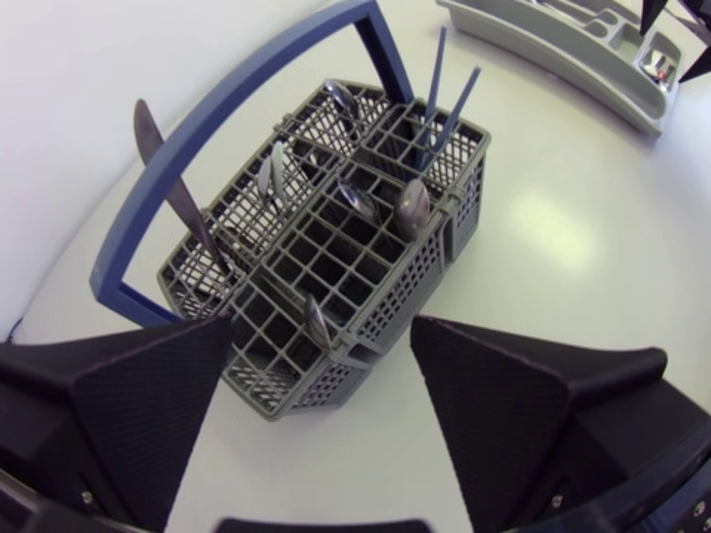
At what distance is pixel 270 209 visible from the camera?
0.722 feet

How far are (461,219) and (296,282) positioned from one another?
0.119 m

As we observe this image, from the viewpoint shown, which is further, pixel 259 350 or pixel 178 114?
pixel 178 114

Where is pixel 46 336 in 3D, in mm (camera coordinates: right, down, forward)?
(-579, 152, 427)

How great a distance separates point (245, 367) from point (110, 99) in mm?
549

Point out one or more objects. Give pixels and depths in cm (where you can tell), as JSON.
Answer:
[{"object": "tall knife", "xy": [141, 126], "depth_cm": 13.0}, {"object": "blue hoop", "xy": [222, 96]}]

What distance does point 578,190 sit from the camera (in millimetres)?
279

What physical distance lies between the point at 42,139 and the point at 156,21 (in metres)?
0.290

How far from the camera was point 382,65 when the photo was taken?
183 millimetres

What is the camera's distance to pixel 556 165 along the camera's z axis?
0.294 m

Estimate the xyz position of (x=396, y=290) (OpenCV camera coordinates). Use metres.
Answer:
(0.025, 0.015, 0.202)

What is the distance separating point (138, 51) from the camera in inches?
15.46

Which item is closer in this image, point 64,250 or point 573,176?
point 573,176

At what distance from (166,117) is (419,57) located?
18.32 inches

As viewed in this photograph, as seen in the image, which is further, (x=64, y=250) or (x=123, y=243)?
(x=64, y=250)

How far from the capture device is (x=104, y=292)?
4.65 inches

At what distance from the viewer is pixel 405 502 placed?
0.747 ft

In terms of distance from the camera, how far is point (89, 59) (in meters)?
0.338
